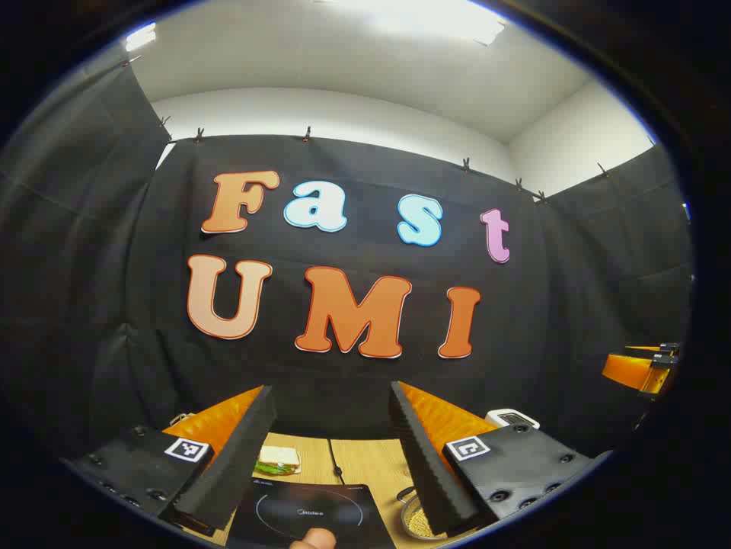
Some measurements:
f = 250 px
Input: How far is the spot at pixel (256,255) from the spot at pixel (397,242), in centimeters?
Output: around 47.5 cm
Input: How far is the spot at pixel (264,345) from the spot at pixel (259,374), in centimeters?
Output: around 11.1 cm
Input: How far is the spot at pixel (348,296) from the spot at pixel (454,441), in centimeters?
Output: around 66.3 cm
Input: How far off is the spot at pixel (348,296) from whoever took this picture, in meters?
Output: around 0.732 m
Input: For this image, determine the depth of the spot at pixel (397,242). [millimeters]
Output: around 828 mm
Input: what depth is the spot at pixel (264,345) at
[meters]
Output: around 0.652 m
